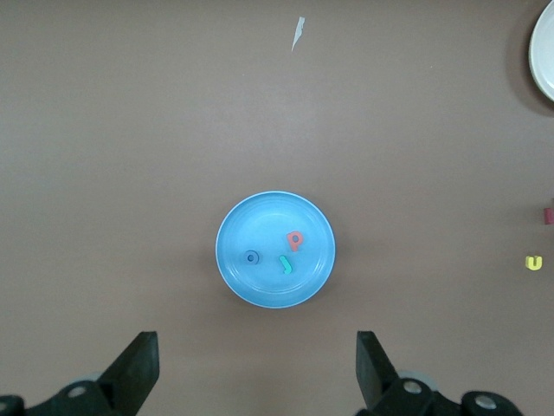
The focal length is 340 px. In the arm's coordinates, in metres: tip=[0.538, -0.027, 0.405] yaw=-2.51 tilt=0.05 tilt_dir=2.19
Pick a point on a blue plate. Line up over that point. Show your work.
Blue plate: pixel (275, 240)
Spot straight below the gripper: (273, 214)
Gap right in the picture ~ 0.002 m
Gap up in the picture ~ -0.045 m
Picture right, in the arm's axes = (cos(yaw), sin(yaw)) = (cos(-2.51), sin(-2.51)) = (-0.807, -0.590)
Picture up, in the arm's axes = (-sin(yaw), cos(yaw)) = (0.590, -0.807)
Move = gap right * picture right + gap up * picture up = 0.002 * (-0.807, -0.590) + (-0.045) * (0.590, -0.807) = (-0.028, 0.035) m
Goal = tip + move = (0.538, -0.027) + (-0.028, 0.035) = (0.510, 0.008) m
Distance to move = sqrt((-0.028)**2 + 0.035**2) = 0.045 m
Lined up before the move (within 0.02 m)? 0.045 >= 0.02, so no
